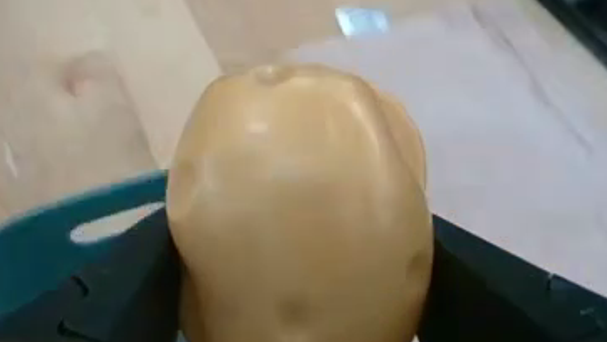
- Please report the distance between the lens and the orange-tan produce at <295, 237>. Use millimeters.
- 77mm
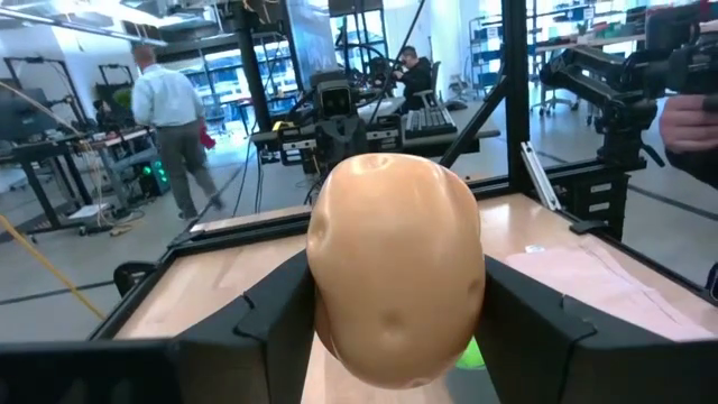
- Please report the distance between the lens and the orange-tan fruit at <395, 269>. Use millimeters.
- 77mm
